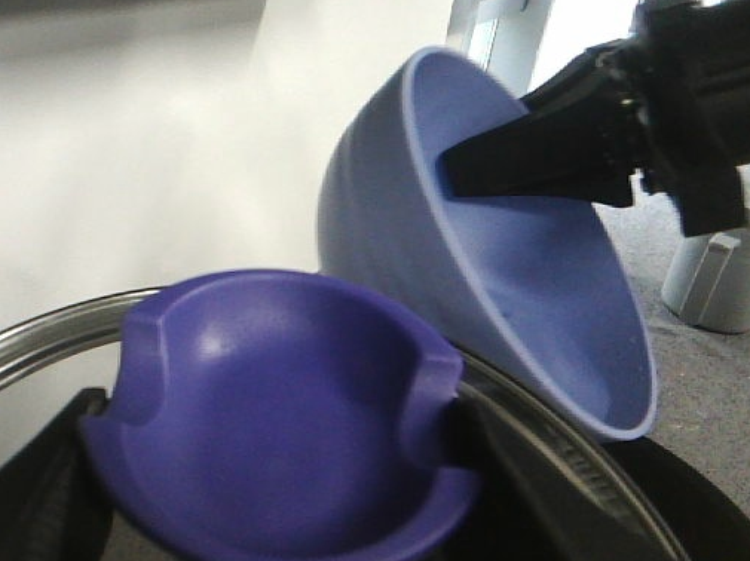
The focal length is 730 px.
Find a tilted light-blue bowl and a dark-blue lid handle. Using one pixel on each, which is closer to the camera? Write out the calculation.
Tilted light-blue bowl: at (507, 267), depth: about 31.1 cm
Dark-blue lid handle: at (281, 445), depth: about 11.4 cm
Compare the depths: 11.4 < 31.1
Closer to the camera: dark-blue lid handle
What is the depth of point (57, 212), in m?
0.377
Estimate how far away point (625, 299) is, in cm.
29.0
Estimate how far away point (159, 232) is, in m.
0.460
